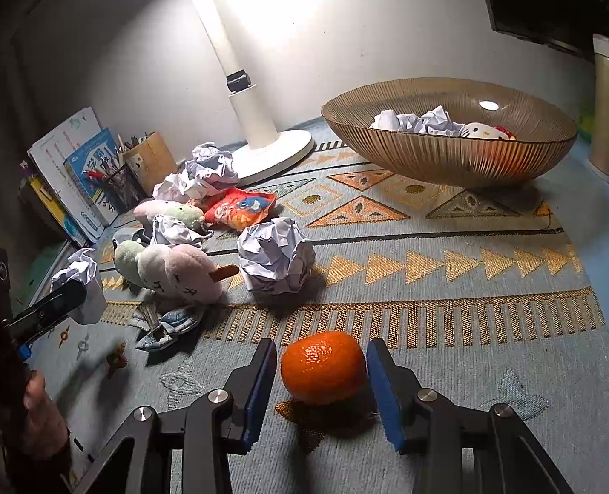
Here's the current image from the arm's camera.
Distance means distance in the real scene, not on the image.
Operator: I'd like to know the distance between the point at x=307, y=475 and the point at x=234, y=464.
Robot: 1.7 inches
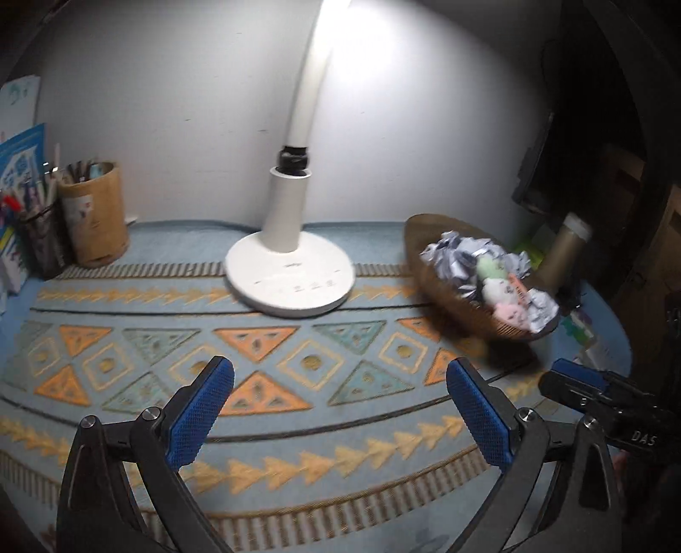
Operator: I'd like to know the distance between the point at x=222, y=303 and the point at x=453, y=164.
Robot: 16.7 inches
